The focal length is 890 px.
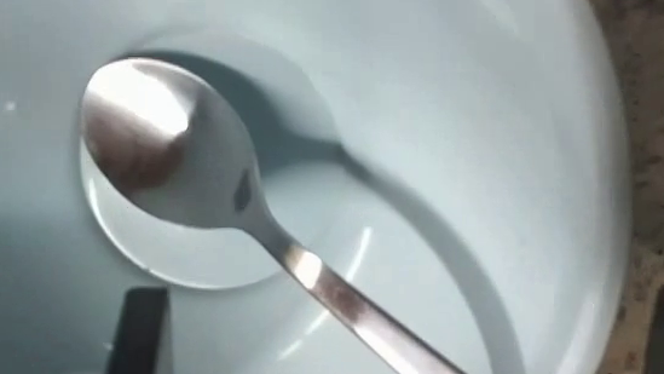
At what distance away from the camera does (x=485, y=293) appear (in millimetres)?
209

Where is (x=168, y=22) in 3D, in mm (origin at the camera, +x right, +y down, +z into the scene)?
(-45, -45, 243)

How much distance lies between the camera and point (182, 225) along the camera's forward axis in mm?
258

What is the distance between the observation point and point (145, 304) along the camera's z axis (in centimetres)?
14.6

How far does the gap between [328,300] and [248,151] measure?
0.167 feet

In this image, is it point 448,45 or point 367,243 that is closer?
point 448,45

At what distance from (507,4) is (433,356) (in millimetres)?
72

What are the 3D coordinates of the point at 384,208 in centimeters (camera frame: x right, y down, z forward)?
(1.4, 0.6, 24.3)

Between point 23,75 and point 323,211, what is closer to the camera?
point 23,75

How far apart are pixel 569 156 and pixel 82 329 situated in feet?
0.446

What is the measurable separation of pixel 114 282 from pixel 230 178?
5.0 cm

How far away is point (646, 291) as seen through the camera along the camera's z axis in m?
0.260

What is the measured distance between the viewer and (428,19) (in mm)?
198

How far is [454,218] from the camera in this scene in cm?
22.0

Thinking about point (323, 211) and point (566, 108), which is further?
point (323, 211)

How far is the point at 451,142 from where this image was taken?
8.45 inches

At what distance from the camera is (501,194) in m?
0.202
